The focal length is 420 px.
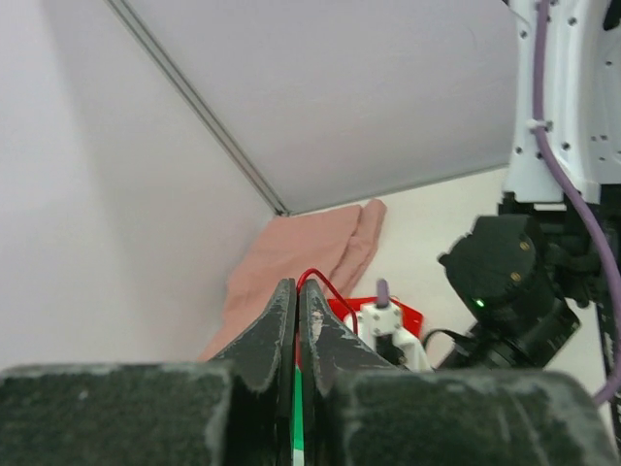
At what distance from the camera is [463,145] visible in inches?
35.51

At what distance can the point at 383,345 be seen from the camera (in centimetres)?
26.4

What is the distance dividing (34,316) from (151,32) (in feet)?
2.101

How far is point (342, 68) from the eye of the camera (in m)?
0.854

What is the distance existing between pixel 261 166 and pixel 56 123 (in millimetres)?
498

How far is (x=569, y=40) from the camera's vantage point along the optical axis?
1.052 feet

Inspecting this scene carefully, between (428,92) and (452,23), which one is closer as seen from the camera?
(452,23)

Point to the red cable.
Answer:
(323,278)

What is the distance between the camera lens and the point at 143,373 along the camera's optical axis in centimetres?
3.4

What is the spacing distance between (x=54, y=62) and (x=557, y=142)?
833 mm

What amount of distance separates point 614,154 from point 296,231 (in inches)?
26.66

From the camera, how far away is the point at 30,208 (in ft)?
2.259

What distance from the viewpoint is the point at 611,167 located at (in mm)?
477

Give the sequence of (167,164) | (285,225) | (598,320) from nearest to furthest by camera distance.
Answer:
1. (598,320)
2. (167,164)
3. (285,225)

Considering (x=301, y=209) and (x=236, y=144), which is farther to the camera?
(x=301, y=209)

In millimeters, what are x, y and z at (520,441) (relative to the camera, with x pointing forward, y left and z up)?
(30, -15, -15)

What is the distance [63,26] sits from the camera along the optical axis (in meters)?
0.789

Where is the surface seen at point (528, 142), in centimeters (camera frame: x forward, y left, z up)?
(33.9, -17.5, 7.3)
